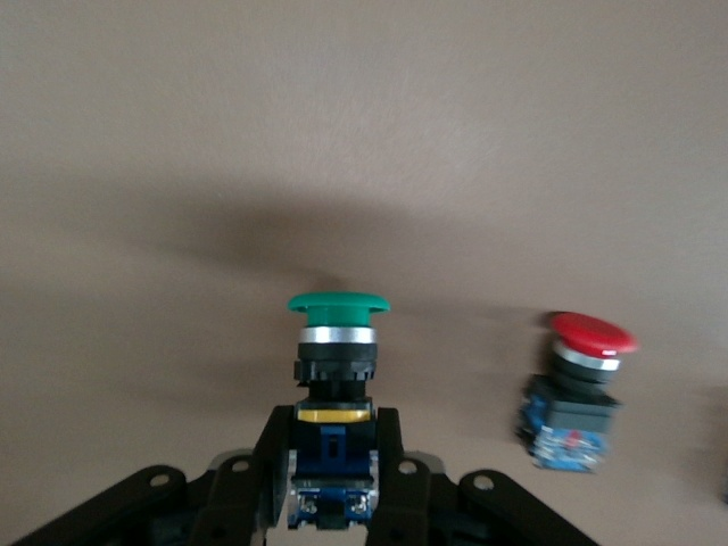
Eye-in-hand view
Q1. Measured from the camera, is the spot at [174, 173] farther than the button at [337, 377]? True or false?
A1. True

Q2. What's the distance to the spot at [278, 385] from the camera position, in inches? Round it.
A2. The distance from the camera to the spot at [278, 385] is 9 in.

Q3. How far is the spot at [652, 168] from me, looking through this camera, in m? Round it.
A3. The spot at [652, 168] appears at a camera distance of 0.22 m.

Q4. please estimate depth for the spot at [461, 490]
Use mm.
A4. The spot at [461, 490] is at a depth of 109 mm.

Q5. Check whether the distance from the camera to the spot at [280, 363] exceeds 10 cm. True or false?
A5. True

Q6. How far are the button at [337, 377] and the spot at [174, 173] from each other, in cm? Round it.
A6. The button at [337, 377] and the spot at [174, 173] sit about 13 cm from each other.

